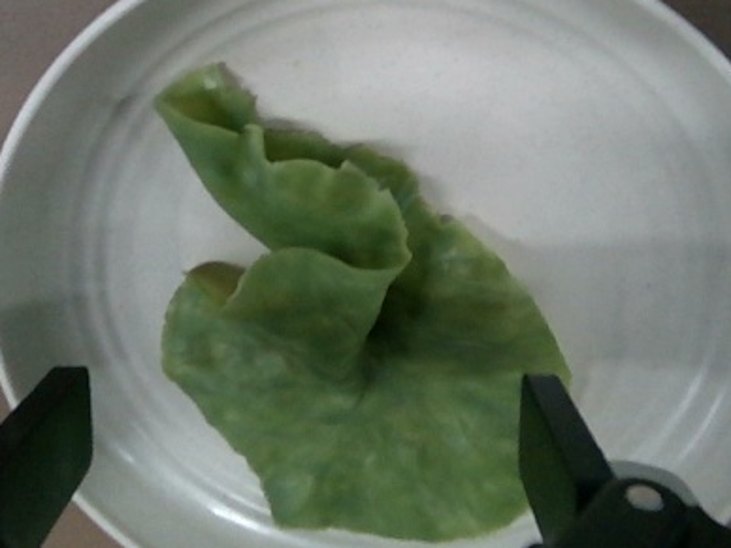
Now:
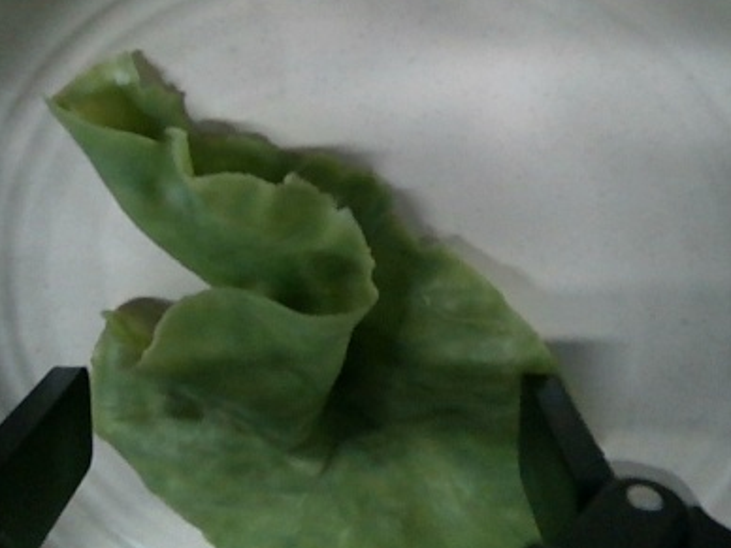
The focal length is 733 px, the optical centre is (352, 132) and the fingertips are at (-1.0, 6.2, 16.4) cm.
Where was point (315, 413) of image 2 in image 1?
[355, 351]
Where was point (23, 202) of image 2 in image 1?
[118, 183]
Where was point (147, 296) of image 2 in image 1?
[217, 260]
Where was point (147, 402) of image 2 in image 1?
[211, 348]
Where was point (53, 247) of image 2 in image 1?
[140, 220]
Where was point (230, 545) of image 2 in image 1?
[273, 471]
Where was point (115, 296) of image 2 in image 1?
[189, 261]
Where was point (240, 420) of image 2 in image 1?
[294, 357]
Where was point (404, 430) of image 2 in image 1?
[422, 372]
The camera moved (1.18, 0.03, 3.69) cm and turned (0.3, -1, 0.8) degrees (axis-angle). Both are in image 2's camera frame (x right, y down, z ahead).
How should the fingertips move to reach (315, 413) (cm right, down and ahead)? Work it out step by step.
Match in image 1: (355, 351)
Lens distortion: small
With the camera's turn undone = (355, 351) rotated by (-0.3, 1, -0.8) degrees = (371, 355)
Shift in y = 355 - 413 = -58 px
Pixels from centre = 355 - 132 = 223 px
Depth = (focal length * move down - pixels from centre * move ahead) / shift = (733 * 0.03 - 223 * 3.69) / (-58) = (21.99 - 822.87) / (-58) = -800.88 / (-58) = 13.8 cm
Right of the camera = (x - centre x) * depth / focal length = (315 - 352) * 13.8 / 733 = -0.7 cm
Down from the camera = (y - centre y) * depth / focal length = (413 - 132) * 13.8 / 733 = 5.3 cm
Offset = (right, down, depth) - fingertips = (-0.7, 5.3, 13.8) - (-1.0, 6.2, 16.4) = (0.3, -0.9, -2.6) cm
Would closing now pinch that exact spot? maybe
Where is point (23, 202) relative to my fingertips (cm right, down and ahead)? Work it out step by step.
Match in image 1: (118, 183)
Lens distortion: small
With the camera's turn undone = (118, 183) rotated by (-0.3, 1, -0.8) degrees = (133, 190)
Shift in x = 133 - 23 = 110 px
Pixels from centre = 133 - 352 = -219 px
Depth = (focal length * move right - pixels from centre * move ahead) / shift = (733 * 1.18 - (-219) * 3.69) / 110 = (864.94 - (-808.11)) / 110 = 1673.05 / 110 = 15.2 cm
Right of the camera = (x - centre x) * depth / focal length = (23 - 352) * 15.2 / 733 = -6.8 cm
Down from the camera = (y - centre y) * depth / focal length = (202 - 132) * 15.2 / 733 = 1.5 cm
Offset = (right, down, depth) - fingertips = (-6.8, 1.5, 15.2) - (-1.0, 6.2, 16.4) = (-5.8, -4.7, -1.2) cm
Would closing now pinch that exact spot? no
